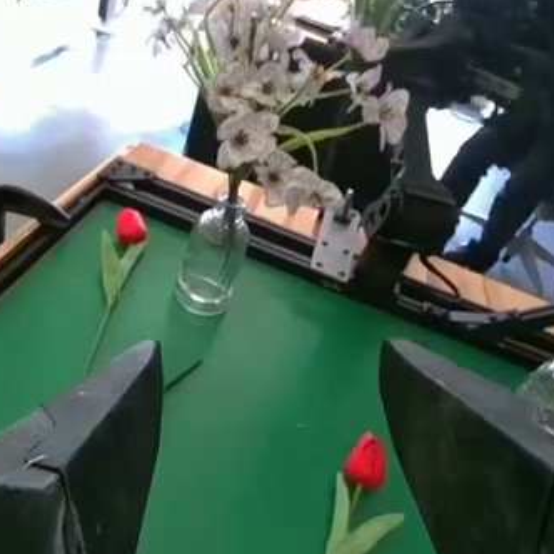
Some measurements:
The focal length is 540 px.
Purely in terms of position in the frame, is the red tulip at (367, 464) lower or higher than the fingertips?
Lower.
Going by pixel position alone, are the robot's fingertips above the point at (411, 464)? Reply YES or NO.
YES.
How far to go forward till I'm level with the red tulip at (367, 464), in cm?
27.4
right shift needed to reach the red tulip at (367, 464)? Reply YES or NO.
YES.
